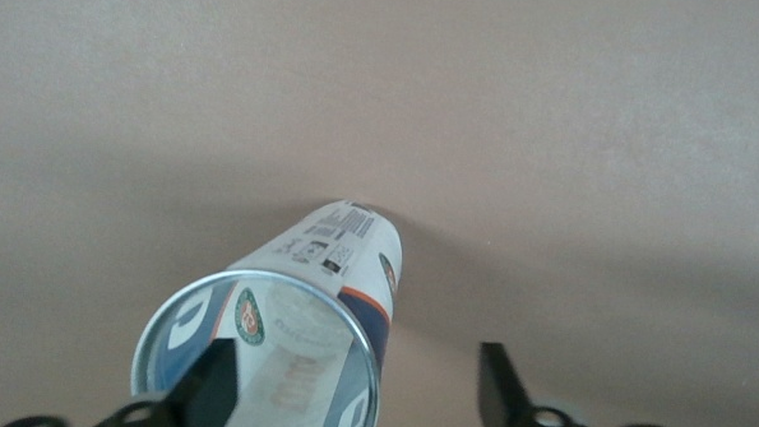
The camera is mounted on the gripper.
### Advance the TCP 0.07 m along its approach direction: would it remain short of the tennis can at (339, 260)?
Nope

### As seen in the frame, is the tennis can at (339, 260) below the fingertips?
Nope

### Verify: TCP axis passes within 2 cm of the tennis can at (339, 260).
Nope

